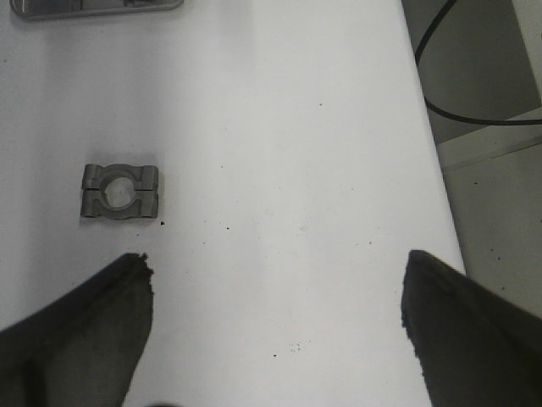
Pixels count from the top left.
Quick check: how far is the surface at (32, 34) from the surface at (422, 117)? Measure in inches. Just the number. 13.2
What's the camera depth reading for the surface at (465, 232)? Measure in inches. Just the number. 28.6
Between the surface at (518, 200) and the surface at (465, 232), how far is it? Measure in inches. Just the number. 4.0
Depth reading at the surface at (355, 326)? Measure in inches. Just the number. 11.6
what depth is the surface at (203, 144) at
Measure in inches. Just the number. 13.1
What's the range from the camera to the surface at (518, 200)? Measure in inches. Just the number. 26.2
